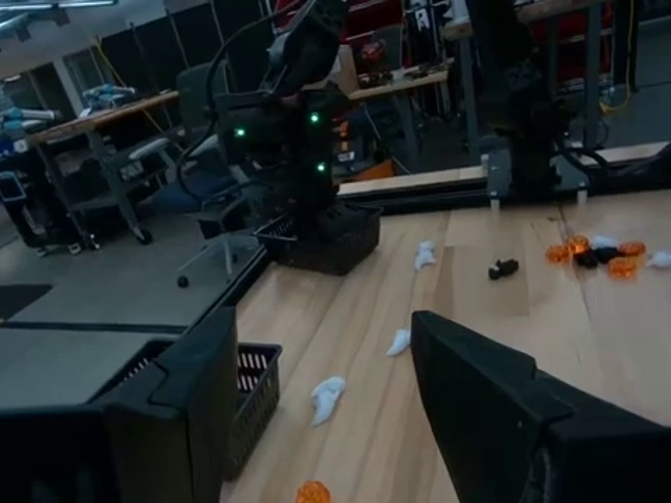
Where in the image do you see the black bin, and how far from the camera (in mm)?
[325, 239], 569 mm

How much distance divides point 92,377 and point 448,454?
2.262 metres

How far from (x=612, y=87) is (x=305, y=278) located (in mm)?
3931

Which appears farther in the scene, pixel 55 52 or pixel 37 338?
pixel 55 52

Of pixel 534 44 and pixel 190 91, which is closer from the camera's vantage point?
pixel 534 44

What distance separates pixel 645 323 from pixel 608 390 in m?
0.089

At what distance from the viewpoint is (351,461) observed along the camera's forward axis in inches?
12.98

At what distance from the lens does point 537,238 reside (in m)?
0.555

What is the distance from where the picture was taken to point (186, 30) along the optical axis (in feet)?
14.656

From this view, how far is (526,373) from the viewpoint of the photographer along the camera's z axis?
0.076m

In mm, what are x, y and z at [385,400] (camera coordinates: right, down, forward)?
(41, 123, 376)

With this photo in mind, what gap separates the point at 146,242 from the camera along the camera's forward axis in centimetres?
344.5

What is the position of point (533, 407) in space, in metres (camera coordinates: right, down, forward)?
(0.028, 0.022, 0.066)

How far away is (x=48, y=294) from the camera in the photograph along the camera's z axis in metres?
3.022

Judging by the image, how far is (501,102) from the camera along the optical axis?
0.584 meters

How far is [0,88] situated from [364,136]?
4.598 meters

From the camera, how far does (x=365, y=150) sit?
2.599m

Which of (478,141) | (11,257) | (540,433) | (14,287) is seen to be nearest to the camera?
(540,433)
